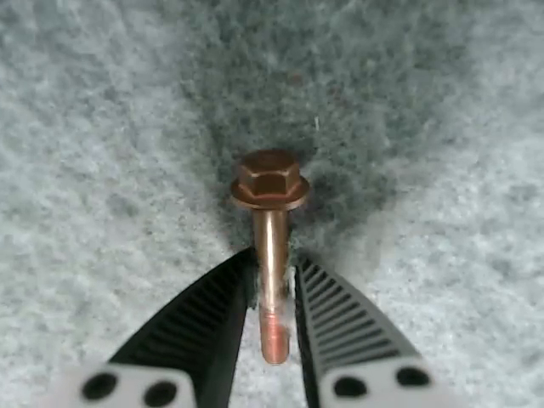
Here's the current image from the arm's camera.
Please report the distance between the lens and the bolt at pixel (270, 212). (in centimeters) About 10.4 centimeters.
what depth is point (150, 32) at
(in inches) The camera is 3.8 inches from point (150, 32).
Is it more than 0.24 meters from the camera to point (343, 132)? No
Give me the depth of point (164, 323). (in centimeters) Maybe 9.5 centimeters.
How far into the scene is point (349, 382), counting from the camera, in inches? The depth is 3.0 inches.
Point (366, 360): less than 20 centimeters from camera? Yes
